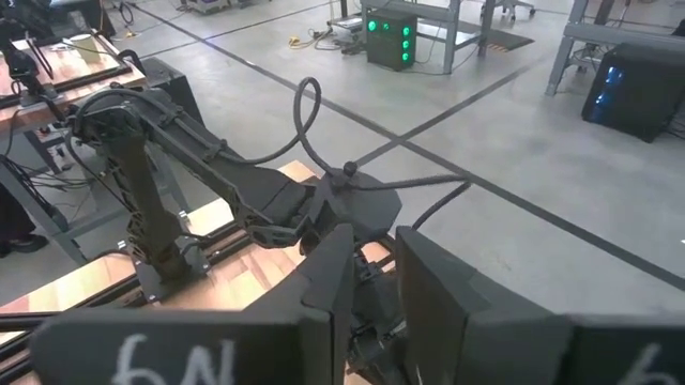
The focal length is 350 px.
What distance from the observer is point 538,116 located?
8.668 feet

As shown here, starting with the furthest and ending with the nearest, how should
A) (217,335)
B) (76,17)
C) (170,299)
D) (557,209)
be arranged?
(76,17), (557,209), (170,299), (217,335)

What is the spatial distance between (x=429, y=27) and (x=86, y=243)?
4180mm

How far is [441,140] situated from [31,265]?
2618 mm

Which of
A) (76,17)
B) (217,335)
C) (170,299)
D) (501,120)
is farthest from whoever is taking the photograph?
(501,120)

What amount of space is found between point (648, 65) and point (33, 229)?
12.512 feet

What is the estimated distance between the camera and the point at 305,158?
2433mm

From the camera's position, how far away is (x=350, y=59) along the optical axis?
13.010ft

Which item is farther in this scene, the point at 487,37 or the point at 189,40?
the point at 189,40

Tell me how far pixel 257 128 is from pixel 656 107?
9.111 ft

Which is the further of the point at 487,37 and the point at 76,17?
the point at 487,37

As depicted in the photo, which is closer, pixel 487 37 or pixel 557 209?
pixel 557 209

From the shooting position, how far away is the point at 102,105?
1.332ft

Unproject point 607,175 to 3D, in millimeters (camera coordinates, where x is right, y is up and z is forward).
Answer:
(1580, 97, 2055)

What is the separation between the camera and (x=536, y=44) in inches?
149.11

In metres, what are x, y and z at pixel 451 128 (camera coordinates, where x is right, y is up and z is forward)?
(0.829, 0.480, 2.641)

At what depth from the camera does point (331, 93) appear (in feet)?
10.886

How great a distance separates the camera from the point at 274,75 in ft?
12.335

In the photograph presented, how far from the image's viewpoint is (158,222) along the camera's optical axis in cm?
58.5

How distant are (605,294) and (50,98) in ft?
8.122

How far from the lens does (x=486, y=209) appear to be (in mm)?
1946

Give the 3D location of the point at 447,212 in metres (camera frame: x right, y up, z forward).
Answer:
(0.594, -0.112, 1.952)

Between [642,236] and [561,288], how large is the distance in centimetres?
57.3
